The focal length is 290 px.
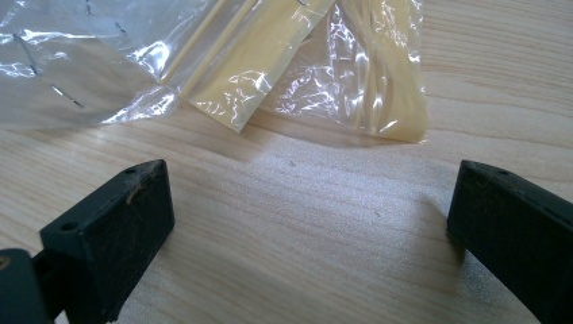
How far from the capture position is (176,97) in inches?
4.52

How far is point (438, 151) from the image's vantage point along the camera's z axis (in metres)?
0.109

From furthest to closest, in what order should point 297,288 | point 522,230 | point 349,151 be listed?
point 349,151
point 297,288
point 522,230

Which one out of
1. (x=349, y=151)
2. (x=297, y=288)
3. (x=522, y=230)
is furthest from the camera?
(x=349, y=151)

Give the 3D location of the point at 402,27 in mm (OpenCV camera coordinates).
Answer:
(53, -61, 133)

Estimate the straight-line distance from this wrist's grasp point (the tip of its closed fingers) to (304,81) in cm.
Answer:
3.8

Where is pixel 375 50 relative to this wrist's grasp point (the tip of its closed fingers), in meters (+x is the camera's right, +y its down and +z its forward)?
(0.027, -0.051, 0.004)

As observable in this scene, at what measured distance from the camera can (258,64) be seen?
98 mm

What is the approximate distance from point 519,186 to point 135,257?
0.092 meters

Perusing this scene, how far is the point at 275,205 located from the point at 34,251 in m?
0.079

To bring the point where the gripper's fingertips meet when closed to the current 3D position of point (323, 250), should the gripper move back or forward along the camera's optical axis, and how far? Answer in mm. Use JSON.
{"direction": "back", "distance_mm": 19}

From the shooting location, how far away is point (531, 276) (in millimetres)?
64

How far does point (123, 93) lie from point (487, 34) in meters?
0.163

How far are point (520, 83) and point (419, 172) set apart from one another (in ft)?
0.215

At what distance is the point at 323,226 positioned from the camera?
0.316 feet

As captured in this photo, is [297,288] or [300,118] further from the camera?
[300,118]

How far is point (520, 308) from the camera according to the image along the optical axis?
0.078 m

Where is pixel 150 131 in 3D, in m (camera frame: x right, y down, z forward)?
(-0.052, -0.012, 0.112)

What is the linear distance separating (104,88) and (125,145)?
3.0 centimetres

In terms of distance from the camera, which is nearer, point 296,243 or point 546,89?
point 296,243

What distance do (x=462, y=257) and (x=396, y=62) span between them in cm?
7.9

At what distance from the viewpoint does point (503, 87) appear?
122mm

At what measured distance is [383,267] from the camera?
9.1 centimetres

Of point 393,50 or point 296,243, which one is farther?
point 393,50

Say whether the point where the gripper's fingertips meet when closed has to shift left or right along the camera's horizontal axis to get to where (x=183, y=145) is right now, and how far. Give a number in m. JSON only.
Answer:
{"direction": "left", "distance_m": 0.047}

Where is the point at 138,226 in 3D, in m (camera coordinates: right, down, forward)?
(-0.035, 0.015, 0.070)

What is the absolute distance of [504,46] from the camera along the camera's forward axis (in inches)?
5.19
